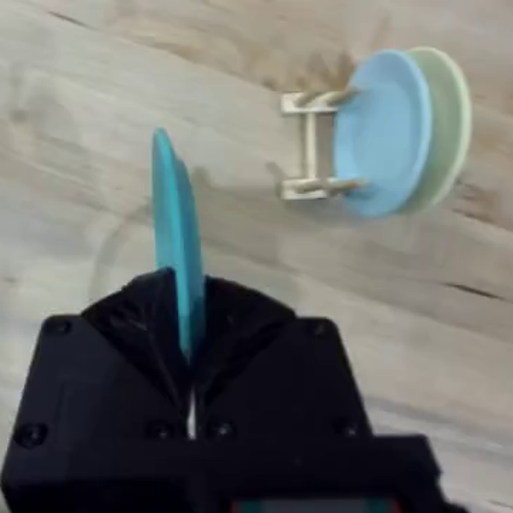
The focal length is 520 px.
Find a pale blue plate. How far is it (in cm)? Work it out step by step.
Pixel: (382, 123)
Edges: (370, 217), (394, 51)
Apparent span = sqrt((394 - 370)^2 + (217 - 51)^2) = 168 px
Real span ≈ 11.1 cm
Depth = focal length * real span / apparent span = 520 * 11.1 / 168 = 34.4 cm
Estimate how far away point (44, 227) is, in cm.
41.8
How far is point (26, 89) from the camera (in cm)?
41.0
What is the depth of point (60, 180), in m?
0.417
